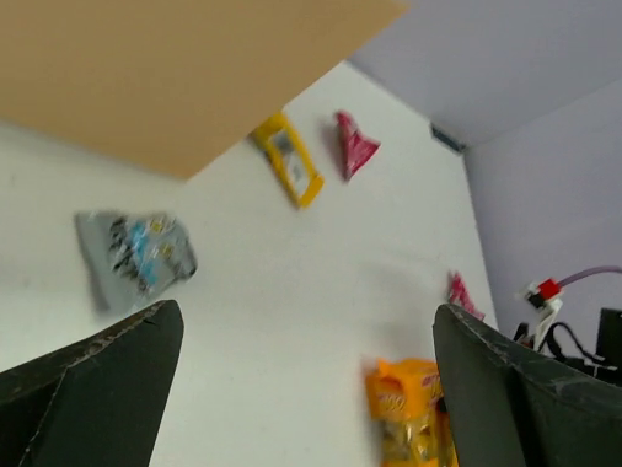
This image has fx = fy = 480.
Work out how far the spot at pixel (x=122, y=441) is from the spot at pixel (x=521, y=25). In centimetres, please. 81.2
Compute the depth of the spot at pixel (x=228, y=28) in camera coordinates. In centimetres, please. 32.7
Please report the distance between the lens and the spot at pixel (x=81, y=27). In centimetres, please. 30.3
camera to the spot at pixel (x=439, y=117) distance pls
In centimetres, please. 93.8
